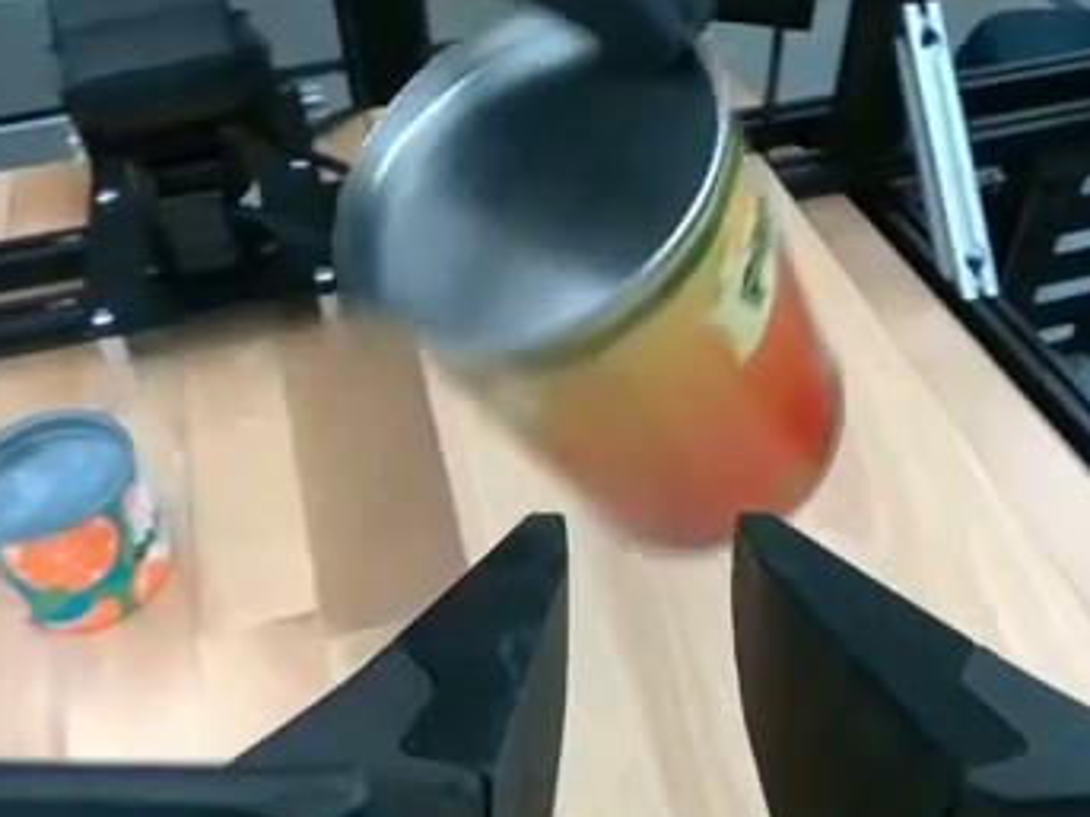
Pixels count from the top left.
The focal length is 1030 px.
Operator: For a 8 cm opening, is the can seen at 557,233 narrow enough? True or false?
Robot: True
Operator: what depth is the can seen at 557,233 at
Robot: I'd estimate 15.8 cm.
